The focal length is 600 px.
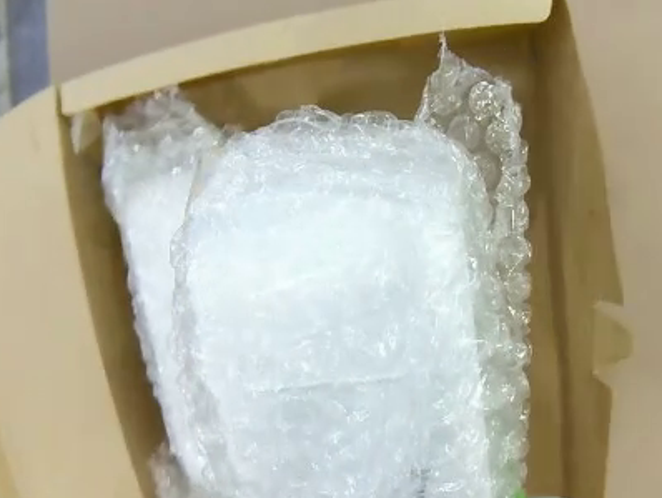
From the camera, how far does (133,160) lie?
8.37 inches

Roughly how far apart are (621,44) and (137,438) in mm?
274

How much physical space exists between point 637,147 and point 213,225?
0.727 ft

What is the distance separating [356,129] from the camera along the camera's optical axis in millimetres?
105

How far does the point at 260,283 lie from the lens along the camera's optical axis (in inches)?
3.73

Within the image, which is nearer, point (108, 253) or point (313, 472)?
point (313, 472)

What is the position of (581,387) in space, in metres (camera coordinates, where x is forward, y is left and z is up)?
(0.255, -0.114, -0.062)

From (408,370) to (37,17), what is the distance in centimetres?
151.3

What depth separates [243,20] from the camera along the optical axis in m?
0.280

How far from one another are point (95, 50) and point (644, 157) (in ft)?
0.924

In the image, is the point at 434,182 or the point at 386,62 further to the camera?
the point at 386,62

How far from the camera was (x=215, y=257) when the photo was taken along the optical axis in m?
0.097

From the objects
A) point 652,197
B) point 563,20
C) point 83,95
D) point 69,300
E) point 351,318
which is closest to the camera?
point 351,318

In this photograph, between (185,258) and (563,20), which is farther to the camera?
(563,20)

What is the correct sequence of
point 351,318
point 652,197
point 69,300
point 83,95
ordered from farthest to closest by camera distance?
point 652,197
point 69,300
point 83,95
point 351,318

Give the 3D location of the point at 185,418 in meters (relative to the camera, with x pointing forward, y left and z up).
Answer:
(0.228, 0.058, -0.066)

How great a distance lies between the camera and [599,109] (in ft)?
0.818

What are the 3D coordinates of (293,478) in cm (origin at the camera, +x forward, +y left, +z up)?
(9.4, 0.7, -3.8)

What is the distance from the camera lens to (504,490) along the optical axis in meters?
0.095

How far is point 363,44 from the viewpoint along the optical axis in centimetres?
18.1

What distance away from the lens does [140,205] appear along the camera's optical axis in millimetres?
216

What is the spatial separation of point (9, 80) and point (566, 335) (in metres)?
1.468
